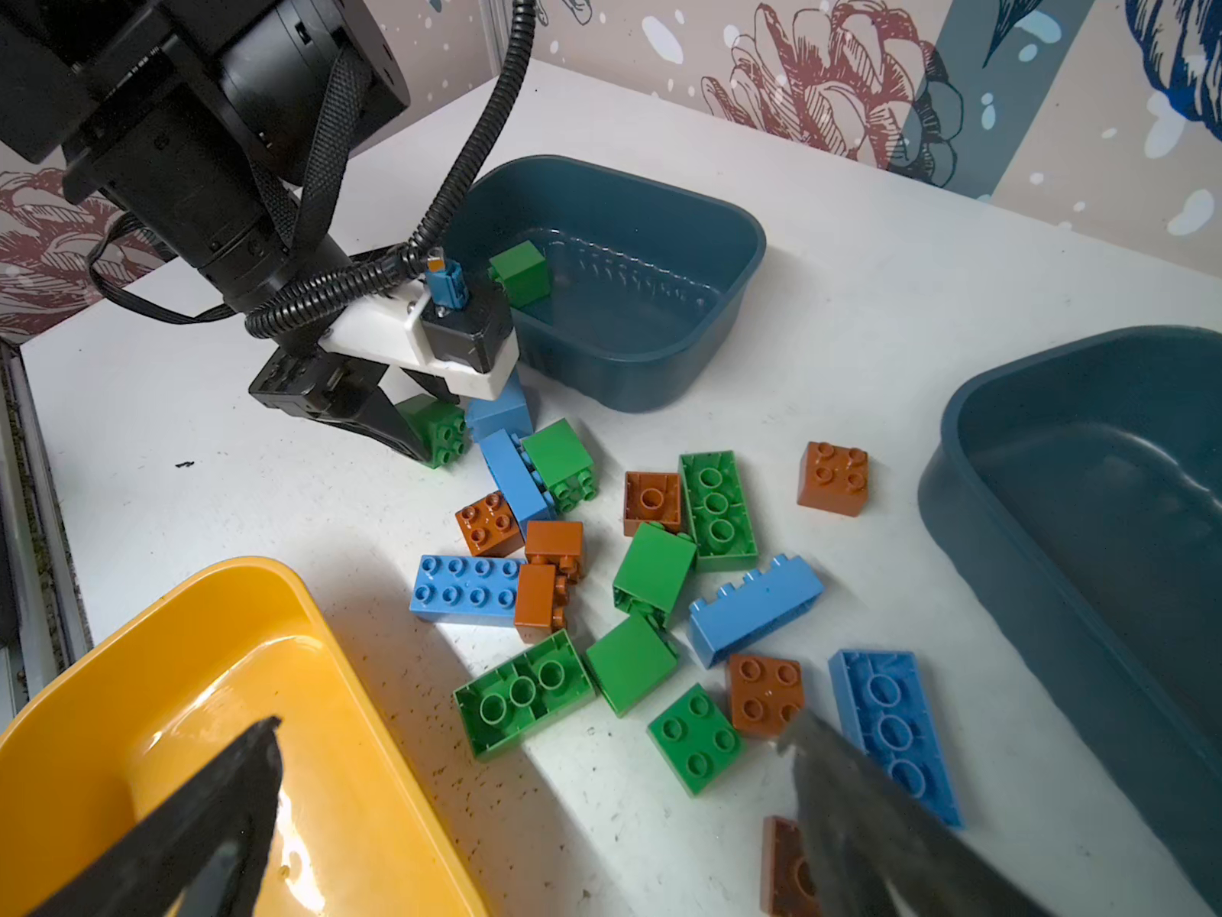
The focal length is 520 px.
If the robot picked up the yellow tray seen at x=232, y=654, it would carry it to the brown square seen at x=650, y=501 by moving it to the right in the frame.
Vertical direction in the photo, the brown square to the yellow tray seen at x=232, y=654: down.
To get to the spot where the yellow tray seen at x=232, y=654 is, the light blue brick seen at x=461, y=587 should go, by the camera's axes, 13 cm left, 4 cm down and 1 cm forward.
